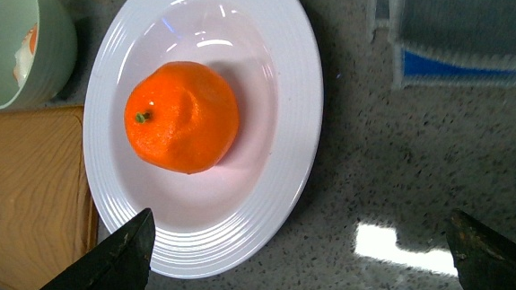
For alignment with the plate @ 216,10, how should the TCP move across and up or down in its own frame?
left: 4.2 cm, then up: 2.3 cm

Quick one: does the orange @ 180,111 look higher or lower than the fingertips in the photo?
higher

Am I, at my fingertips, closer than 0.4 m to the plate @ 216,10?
yes

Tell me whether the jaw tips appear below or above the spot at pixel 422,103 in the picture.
below

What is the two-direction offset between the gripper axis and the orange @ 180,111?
left: 5.7 cm, then down: 2.1 cm

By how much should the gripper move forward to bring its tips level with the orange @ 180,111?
approx. 11.2 cm

